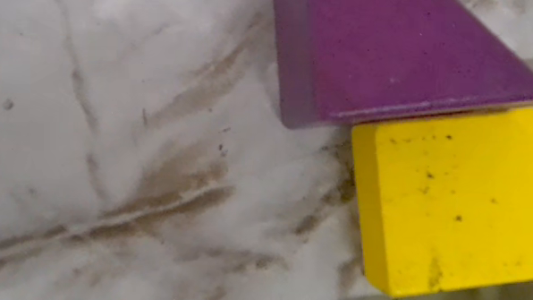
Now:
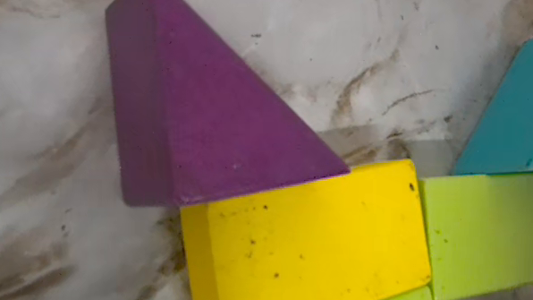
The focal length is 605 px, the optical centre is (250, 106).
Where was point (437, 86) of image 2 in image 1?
out of view
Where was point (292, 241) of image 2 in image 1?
[480, 176]
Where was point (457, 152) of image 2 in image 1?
out of view
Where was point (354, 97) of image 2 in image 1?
out of view
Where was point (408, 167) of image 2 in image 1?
out of view
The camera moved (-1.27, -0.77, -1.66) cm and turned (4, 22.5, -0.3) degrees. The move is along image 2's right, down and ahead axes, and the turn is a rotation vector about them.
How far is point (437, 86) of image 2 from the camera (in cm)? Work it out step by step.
Same point in image 1: out of view, so can't triangulate
Depth: about 18.3 cm
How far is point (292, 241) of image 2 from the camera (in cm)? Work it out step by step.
Same point in image 1: (480, 176)
Lens distortion: small, but non-square pixels can throw off triangulation
Depth: about 13.4 cm
